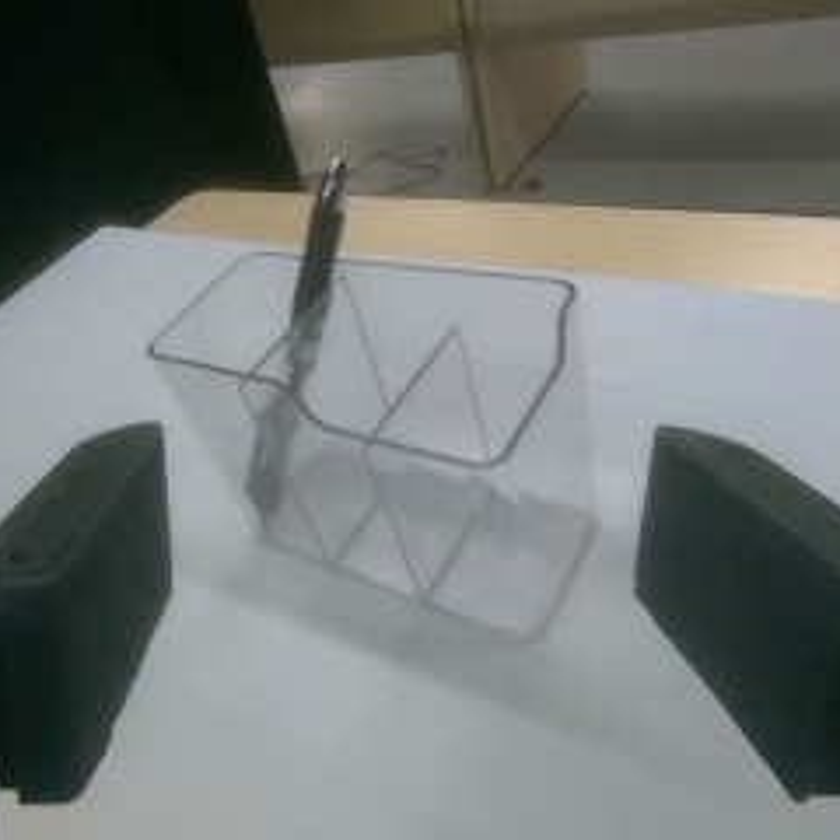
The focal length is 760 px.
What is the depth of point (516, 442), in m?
0.197
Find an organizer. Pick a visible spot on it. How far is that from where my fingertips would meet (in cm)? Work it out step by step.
Where the fingertips would meet: at (395, 464), depth ~ 11.2 cm
Organizer: at (390, 418), depth ~ 22.6 cm
Forward = object depth - fingertip depth = 22.6 - 11.2 = 11.4 cm
Right of the fingertips ~ 0.8 cm
Down from the fingertips ~ -0.7 cm
Total distance = sqrt(forward**2 + right**2 + down**2) = sqrt(11.4**2 + 0.8**2 + (-0.7)**2) = 11.4 cm
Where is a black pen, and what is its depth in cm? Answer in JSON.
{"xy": [327, 215], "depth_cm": 24.7}
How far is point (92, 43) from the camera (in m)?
1.368
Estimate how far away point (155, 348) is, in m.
0.258
